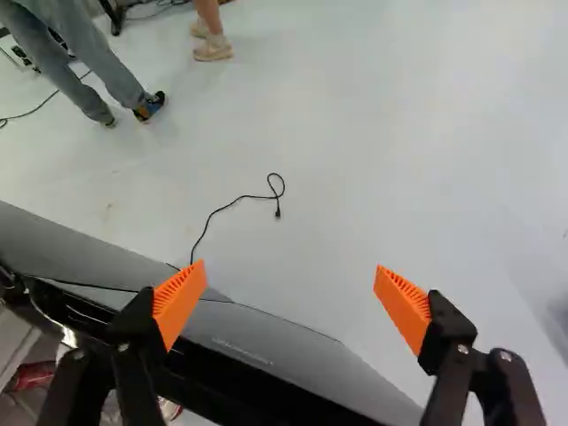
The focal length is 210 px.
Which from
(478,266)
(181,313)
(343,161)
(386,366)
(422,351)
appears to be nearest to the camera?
(422,351)

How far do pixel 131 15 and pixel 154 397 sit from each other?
341.4 cm

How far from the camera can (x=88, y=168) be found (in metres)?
1.317

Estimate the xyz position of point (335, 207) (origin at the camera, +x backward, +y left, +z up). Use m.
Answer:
(-1.128, -0.231, 0.085)

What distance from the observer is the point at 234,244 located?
1.075 metres

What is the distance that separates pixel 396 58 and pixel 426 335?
209.9cm

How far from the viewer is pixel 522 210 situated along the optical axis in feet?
3.538

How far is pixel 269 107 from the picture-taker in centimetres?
144.1

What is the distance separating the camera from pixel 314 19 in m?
1.858

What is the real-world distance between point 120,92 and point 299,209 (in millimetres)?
1256

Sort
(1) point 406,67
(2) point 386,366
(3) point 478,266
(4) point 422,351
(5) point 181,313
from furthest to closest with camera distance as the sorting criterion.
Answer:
(1) point 406,67
(3) point 478,266
(2) point 386,366
(5) point 181,313
(4) point 422,351

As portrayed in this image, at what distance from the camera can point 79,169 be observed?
1316 mm

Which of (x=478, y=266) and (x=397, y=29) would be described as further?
(x=397, y=29)

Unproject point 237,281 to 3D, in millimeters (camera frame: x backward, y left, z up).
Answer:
(-1001, 259, -275)

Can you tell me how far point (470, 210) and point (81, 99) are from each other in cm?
233.4

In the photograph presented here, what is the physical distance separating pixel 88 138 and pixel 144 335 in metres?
1.954

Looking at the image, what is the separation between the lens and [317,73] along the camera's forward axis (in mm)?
1560

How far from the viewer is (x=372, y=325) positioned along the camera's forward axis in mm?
896

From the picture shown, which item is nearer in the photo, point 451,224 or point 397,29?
point 451,224

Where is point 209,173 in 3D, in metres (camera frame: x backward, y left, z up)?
(-1.253, 0.487, 0.295)

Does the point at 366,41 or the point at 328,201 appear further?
the point at 366,41

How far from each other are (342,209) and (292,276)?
1.416 feet

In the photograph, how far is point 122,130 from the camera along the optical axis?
142.4 cm
